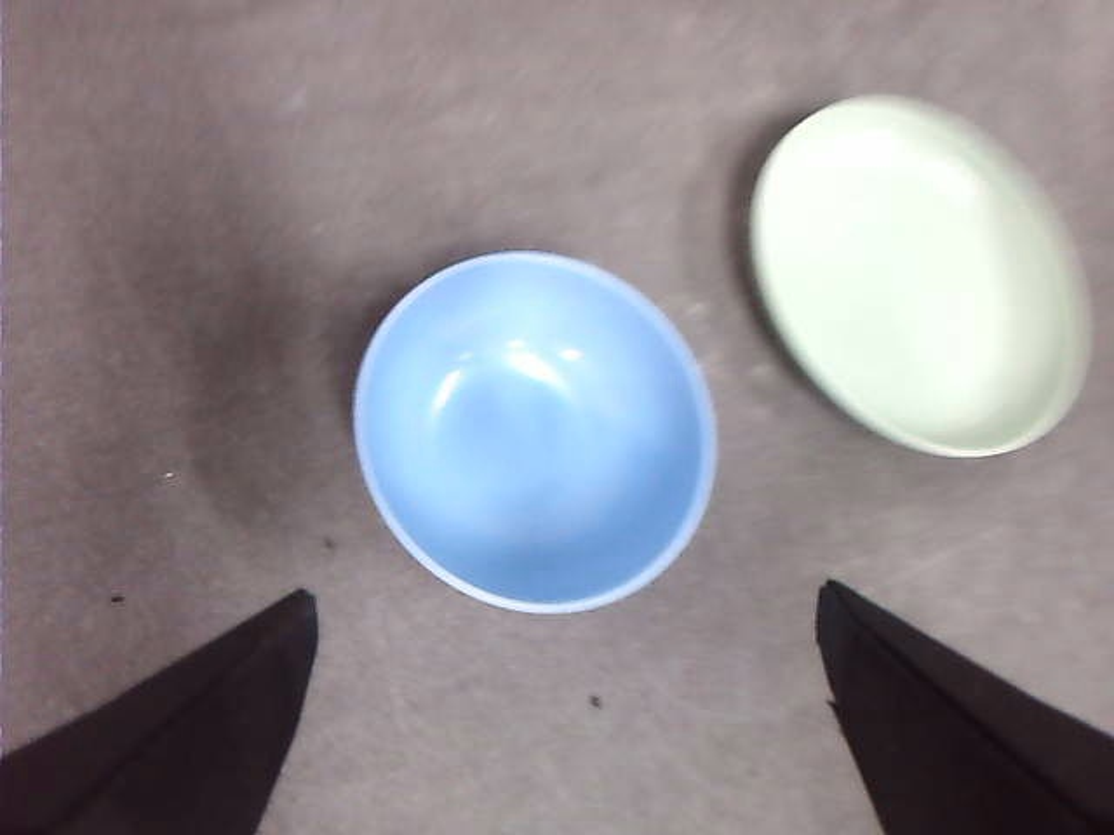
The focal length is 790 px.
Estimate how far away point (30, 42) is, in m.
0.323
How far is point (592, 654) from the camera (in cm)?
32.9
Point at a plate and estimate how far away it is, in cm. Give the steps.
Pixel: (921, 275)
Edges: (782, 140), (1060, 418)
Span in pixels = sqrt((1060 - 782)**2 + (418 - 140)**2) = 393 px
True span ~ 20.2 cm
Depth = focal length * true span / span in pixels = 790 * 20.2 / 393 = 40.6 cm
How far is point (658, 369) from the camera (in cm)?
33.0
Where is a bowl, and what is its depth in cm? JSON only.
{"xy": [535, 434], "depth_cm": 33.9}
